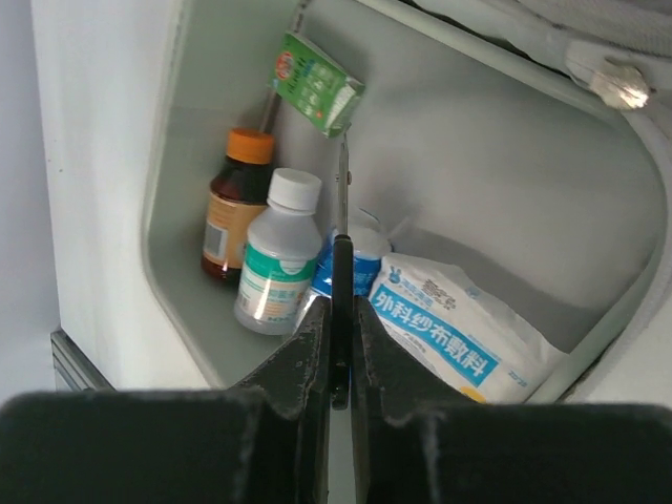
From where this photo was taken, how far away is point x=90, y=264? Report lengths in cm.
65.7

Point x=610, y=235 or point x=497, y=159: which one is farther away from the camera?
point x=497, y=159

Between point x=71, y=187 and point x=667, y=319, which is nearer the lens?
point x=667, y=319

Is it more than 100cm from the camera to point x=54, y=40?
no

